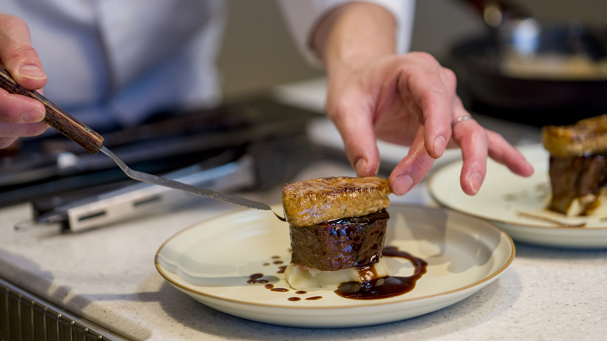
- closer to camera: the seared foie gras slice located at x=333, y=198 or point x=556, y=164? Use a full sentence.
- Comparing the seared foie gras slice located at x=333, y=198 with point x=556, y=164, the nearer to the camera is the seared foie gras slice located at x=333, y=198.
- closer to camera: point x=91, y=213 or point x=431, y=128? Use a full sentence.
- Comparing point x=91, y=213 with point x=431, y=128, the nearer to the camera is point x=431, y=128.
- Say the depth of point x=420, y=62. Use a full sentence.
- In this image, the depth of point x=420, y=62 is roughly 60.3 cm.
